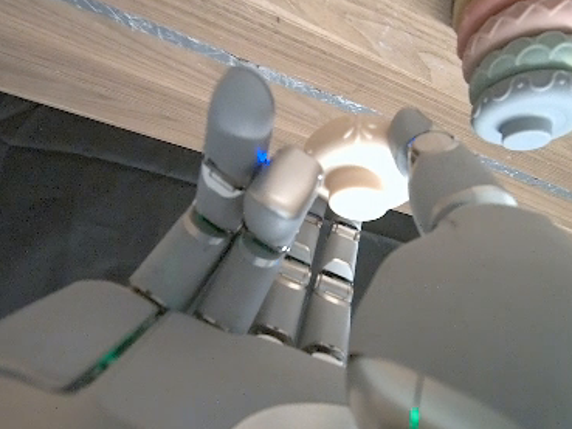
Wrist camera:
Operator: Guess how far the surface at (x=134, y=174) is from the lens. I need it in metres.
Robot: 0.536 m
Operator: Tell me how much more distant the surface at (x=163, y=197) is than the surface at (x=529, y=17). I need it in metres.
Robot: 0.359 m
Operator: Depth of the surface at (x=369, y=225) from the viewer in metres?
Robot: 0.668 m
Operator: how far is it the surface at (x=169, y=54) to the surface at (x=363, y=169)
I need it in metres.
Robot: 0.291 m
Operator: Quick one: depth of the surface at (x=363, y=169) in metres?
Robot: 0.135 m
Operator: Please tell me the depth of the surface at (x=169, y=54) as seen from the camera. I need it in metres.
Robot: 0.356 m
